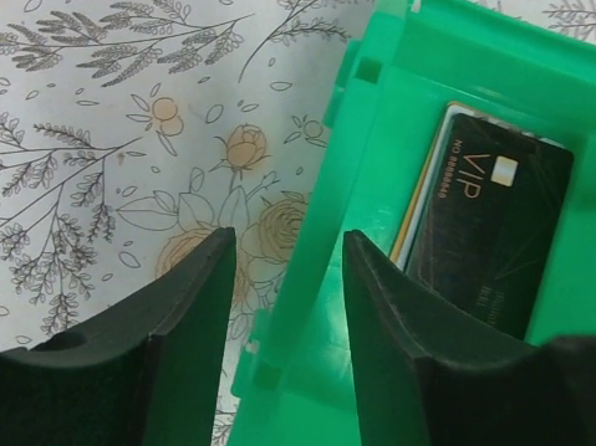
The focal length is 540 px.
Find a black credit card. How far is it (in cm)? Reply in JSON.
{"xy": [490, 208], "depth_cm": 21.7}
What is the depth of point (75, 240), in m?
0.223
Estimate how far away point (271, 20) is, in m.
0.234
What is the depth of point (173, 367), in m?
0.074
